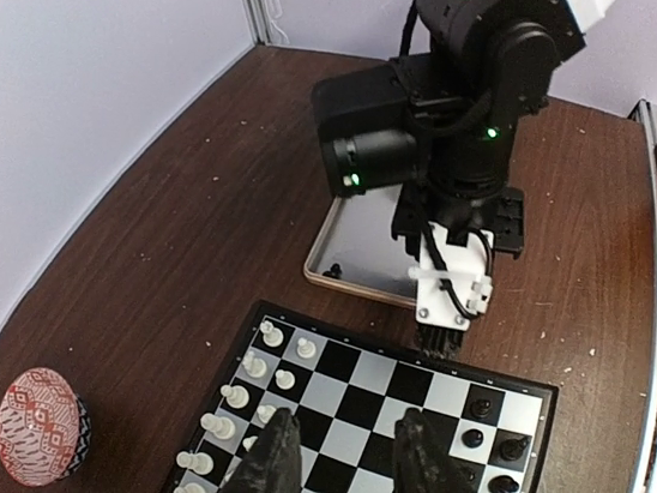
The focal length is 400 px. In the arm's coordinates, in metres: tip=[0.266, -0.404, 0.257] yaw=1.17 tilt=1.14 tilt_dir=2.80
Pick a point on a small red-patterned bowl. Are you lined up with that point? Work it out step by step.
Small red-patterned bowl: at (42, 421)
Going straight down, the gripper lands at: (379, 478)
Error right in the image ≈ -0.341 m
Error up in the image ≈ 0.011 m
Image right, in the arm's axes = (cos(yaw), sin(yaw)) = (cos(1.17), sin(1.17)) = (0.390, 0.921)
Image up, in the arm's axes = (-sin(yaw), cos(yaw)) = (-0.921, 0.390)
Move = error right × image right + error up × image up = -0.341 × (0.390, 0.921) + 0.011 × (-0.921, 0.390) = (-0.143, -0.310) m
Goal = tip + move = (0.266, -0.404) + (-0.143, -0.310) = (0.123, -0.714) m
Distance to move = √((-0.143)² + (-0.310)²) = 0.341 m
Lined up (within 0.02 m)? 0.341 ≥ 0.02, so no
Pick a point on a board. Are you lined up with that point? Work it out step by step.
Board: at (349, 394)
Going straight down, the gripper lands at: (379, 478)
Error right in the image ≈ -0.022 m
Error up in the image ≈ 0.071 m
Image right, in the arm's axes = (cos(yaw), sin(yaw)) = (cos(1.17), sin(1.17)) = (0.390, 0.921)
Image up, in the arm's axes = (-sin(yaw), cos(yaw)) = (-0.921, 0.390)
Move = error right × image right + error up × image up = -0.022 × (0.390, 0.921) + 0.071 × (-0.921, 0.390) = (-0.074, 0.007) m
Goal = tip + move = (0.266, -0.404) + (-0.074, 0.007) = (0.192, -0.397) m
Distance to move = √((-0.074)² + 0.007²) = 0.074 m
Lined up (within 0.02 m)? 0.074 ≥ 0.02, so no
